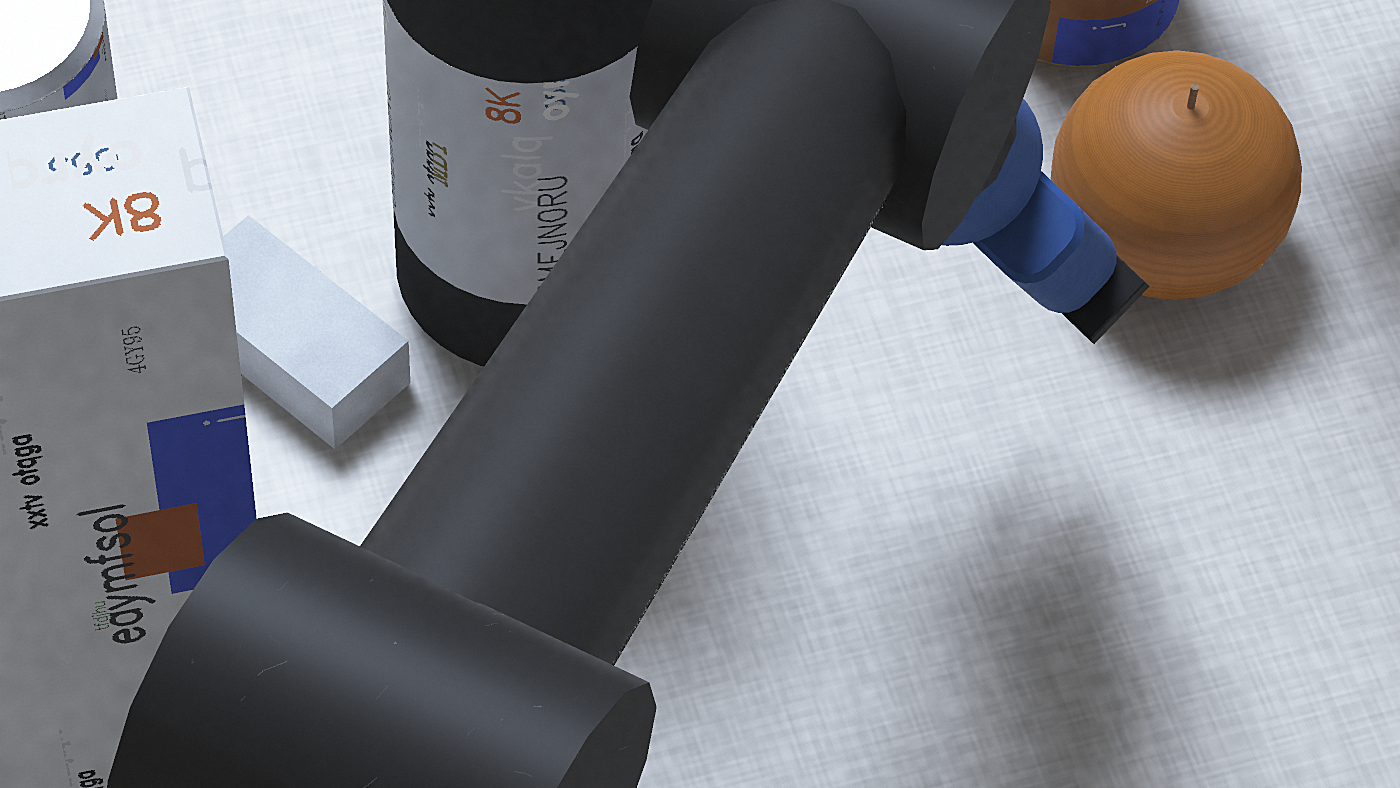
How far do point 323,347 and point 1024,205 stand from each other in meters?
0.261

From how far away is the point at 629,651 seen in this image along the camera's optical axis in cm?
130.8

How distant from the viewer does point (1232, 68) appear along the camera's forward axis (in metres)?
1.356

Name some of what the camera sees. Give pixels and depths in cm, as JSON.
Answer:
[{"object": "block", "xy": [310, 337], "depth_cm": 133.8}]

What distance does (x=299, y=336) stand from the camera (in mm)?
1339

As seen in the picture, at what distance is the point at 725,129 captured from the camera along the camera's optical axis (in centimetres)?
100.0

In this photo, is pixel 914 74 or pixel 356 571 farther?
pixel 914 74

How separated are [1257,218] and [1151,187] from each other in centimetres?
3.7

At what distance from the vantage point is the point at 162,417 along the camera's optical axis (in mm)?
1062

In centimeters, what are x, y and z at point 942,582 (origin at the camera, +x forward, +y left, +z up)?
(132.6, -7.6, -5.9)

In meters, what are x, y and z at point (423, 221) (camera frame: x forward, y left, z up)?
(1.316, 0.086, 0.054)

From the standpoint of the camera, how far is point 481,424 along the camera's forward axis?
2.958 ft

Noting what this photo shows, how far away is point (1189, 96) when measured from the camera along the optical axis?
1332 millimetres

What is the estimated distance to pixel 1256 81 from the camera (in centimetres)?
135.9

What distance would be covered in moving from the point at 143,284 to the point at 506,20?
0.226 metres

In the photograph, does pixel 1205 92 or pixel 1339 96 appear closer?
pixel 1205 92

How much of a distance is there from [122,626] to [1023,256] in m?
0.271

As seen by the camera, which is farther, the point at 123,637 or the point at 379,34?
the point at 379,34
